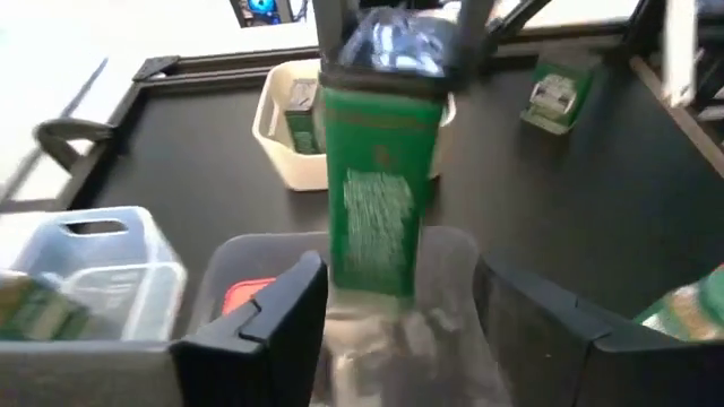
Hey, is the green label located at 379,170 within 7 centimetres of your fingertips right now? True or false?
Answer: true
